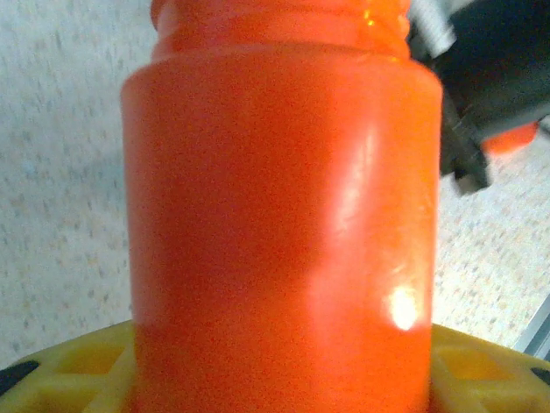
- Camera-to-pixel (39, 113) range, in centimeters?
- 19.4 cm
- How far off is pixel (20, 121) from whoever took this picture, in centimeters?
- 19.0 cm
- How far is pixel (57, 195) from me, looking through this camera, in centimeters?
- 18.6 cm
